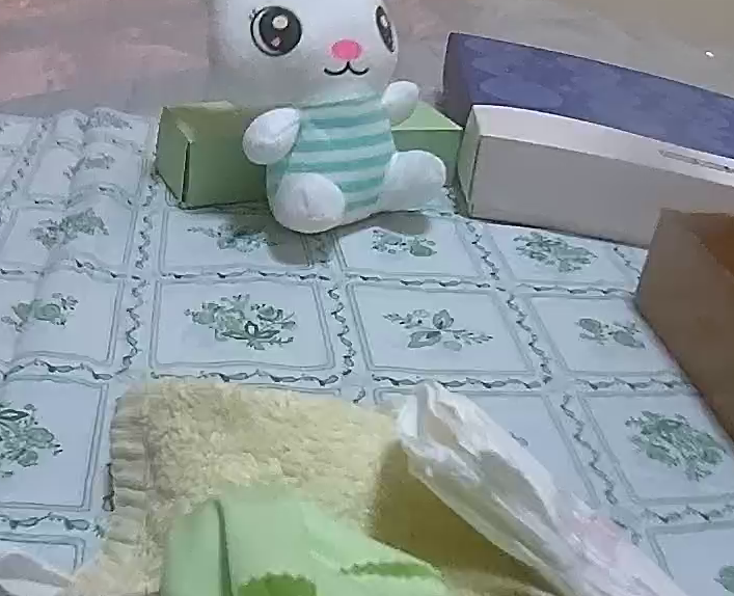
what depth is point [538, 455] at
I need it in mm.
Answer:
319 millimeters
depth from camera for point [699, 44]
I need it in mm.
Answer:
1262 millimeters
Please report the distance between the lens and point [2, 200]. I need it in mm.
Answer:
442 millimeters
Which of point [190, 347] and point [314, 491] is at the front, depth-wise?
Answer:
point [314, 491]
Please determine how far apart point [492, 9] and point [699, 44] are. I need it in mm.
Answer:
447 millimeters
Give the depth of point [305, 93] relative to the camera. I need it in mm.
Answer:
416 millimeters
distance point [314, 491] and point [190, 347]
I need it in mm.
Answer:
135 millimeters
What's the depth to point [492, 9] in mm?
Answer:
1091 millimeters
